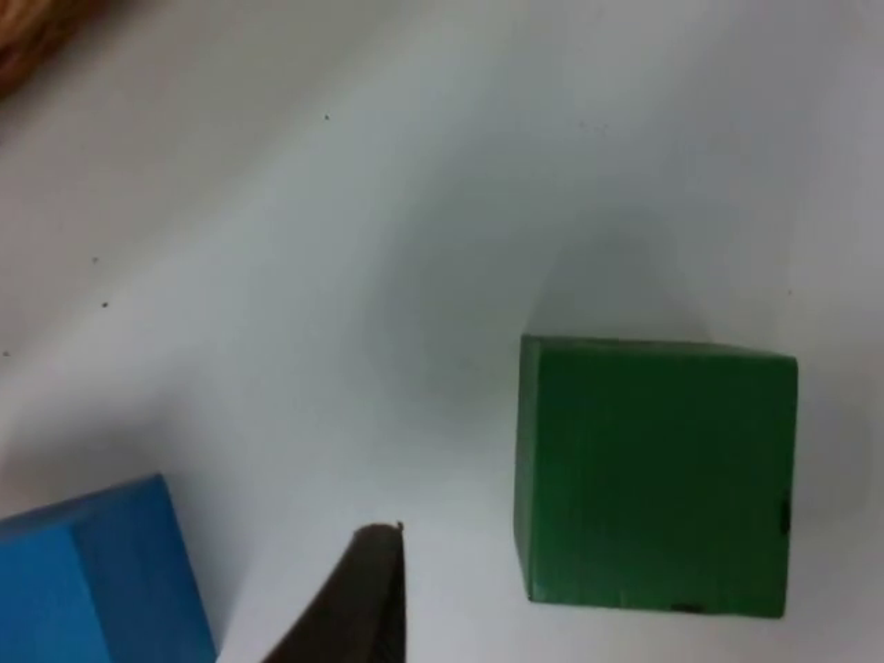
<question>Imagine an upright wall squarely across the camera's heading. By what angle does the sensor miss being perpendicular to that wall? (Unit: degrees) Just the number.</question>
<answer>2</answer>
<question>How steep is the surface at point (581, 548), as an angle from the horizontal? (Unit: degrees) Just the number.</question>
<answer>3</answer>
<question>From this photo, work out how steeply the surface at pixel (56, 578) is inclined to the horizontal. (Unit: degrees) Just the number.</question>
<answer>3</answer>
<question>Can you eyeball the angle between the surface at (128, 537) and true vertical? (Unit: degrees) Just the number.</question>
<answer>1</answer>
